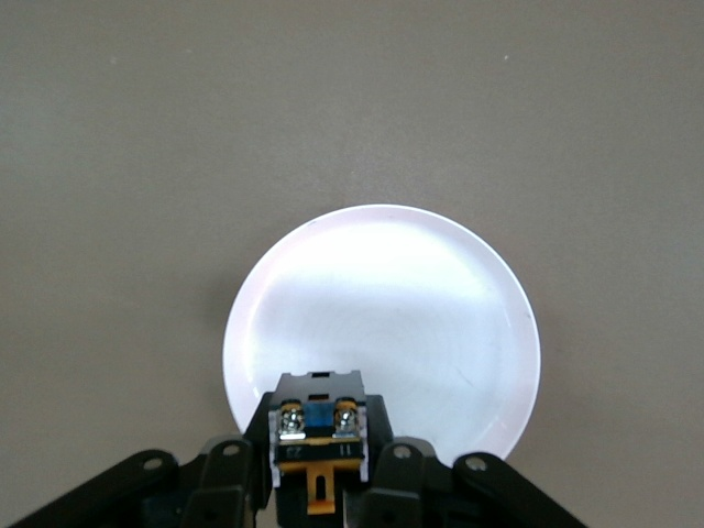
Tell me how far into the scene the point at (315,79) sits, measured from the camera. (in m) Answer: The point at (315,79) sits about 0.263 meters away.
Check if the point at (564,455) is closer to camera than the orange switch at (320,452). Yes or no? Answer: no
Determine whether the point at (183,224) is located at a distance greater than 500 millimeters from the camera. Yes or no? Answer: no
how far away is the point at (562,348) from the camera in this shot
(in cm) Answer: It's roughly 26.4 centimeters from the lens.
